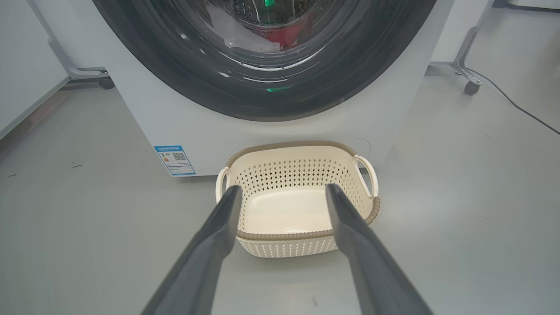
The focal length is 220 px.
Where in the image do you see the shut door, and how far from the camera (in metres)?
[262, 103], 0.318 metres

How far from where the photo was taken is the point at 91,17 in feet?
0.801

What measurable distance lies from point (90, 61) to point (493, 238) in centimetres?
118.3

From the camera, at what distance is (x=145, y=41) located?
9.59 inches

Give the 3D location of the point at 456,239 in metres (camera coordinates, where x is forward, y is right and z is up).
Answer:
(0.407, 0.343, -0.171)

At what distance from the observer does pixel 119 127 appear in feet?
1.984

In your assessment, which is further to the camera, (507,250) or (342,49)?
(507,250)

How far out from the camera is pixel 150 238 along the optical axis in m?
0.398

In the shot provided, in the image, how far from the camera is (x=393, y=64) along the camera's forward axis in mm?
300

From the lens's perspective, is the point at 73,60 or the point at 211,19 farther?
the point at 73,60

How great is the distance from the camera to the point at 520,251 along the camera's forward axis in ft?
1.275

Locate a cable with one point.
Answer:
(520, 109)

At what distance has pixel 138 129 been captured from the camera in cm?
60.0

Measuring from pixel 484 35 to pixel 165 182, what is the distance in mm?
1796

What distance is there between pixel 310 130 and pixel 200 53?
213mm

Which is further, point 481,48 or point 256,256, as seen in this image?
point 481,48

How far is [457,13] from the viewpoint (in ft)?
2.404

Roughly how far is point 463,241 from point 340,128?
12.87 inches

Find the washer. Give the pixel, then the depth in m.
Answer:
(306,131), 0.390 m

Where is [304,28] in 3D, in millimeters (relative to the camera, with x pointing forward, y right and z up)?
(327, 36, 189)
